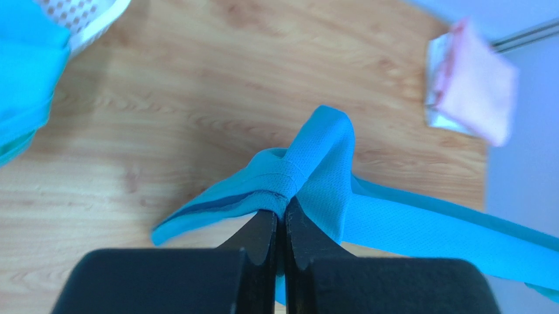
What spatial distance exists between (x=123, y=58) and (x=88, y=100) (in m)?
0.067

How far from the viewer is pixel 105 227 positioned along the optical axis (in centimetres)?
34.4

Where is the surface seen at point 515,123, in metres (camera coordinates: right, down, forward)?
(0.595, -0.094, 0.718)

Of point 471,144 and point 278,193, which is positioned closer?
point 278,193

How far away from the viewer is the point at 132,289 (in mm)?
30

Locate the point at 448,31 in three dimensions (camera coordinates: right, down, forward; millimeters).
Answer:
(384, -299, 654)

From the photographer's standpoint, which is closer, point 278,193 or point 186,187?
point 278,193

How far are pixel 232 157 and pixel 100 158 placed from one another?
16.7cm

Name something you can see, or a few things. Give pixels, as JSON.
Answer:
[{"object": "fabric", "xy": [315, 177]}]

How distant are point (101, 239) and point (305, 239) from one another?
353 mm

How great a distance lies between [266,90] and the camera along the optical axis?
445 mm

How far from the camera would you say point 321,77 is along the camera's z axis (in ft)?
1.613

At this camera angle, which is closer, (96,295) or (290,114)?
(96,295)

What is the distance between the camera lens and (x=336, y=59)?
50.7 centimetres

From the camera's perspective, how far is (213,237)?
40.2 centimetres

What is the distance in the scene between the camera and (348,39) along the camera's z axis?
20.50 inches

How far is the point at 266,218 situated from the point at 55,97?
1.161 feet

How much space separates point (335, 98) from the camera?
504 mm
